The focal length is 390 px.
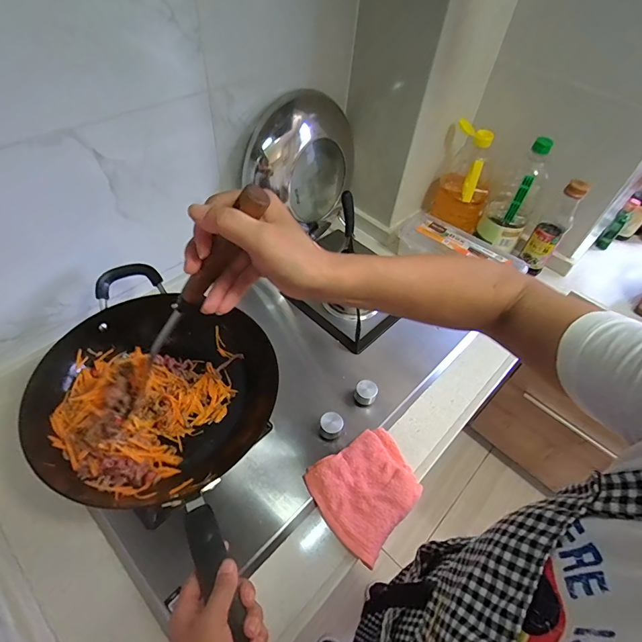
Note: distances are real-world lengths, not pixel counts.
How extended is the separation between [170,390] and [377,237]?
1.988 ft

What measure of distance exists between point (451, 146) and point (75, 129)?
745 millimetres

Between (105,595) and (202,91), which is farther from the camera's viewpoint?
(202,91)

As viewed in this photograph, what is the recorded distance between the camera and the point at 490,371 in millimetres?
745

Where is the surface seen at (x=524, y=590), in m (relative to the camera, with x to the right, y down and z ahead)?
(0.132, 0.175, 0.255)

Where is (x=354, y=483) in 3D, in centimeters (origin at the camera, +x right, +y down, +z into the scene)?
(5.0, 24.5, 59.4)

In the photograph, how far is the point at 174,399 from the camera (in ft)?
1.856

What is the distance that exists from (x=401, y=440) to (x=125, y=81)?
26.36 inches

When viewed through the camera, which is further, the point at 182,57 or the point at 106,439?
the point at 182,57

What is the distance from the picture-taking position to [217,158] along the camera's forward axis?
69.1 centimetres

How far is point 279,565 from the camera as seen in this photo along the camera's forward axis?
541mm

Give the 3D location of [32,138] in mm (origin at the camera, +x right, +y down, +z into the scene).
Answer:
(-376, -238, 512)

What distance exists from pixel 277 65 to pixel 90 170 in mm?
519

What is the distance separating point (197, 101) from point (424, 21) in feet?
1.589

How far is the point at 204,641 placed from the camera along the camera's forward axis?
0.316 m

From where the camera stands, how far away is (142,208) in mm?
636

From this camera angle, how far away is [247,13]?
0.820m

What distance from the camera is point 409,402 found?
27.54 inches

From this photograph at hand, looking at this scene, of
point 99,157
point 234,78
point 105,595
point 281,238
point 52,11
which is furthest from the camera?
point 234,78

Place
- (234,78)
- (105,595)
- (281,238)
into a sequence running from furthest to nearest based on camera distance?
(234,78) → (105,595) → (281,238)

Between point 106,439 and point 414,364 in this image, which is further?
point 414,364

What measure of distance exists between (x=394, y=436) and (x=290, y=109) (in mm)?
644

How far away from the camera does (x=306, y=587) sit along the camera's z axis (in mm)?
527
